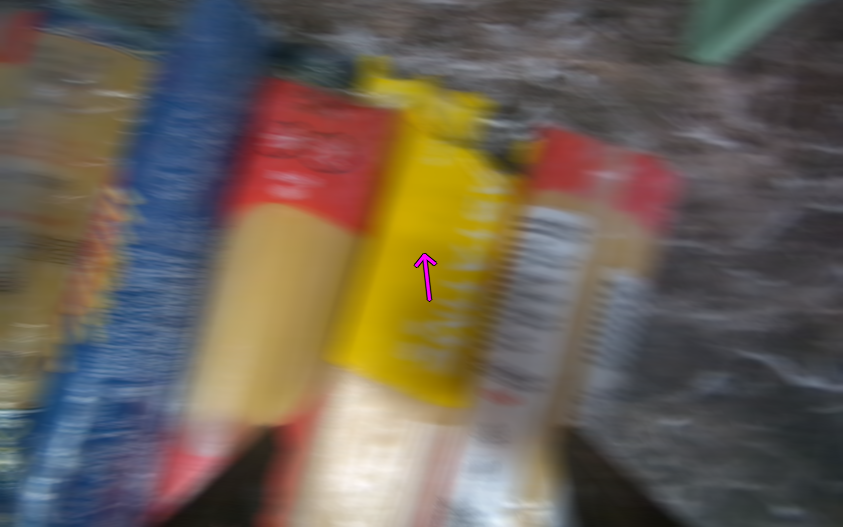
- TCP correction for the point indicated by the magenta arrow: right 1 centimeter, then up 2 centimeters
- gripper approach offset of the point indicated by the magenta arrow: 9 centimeters
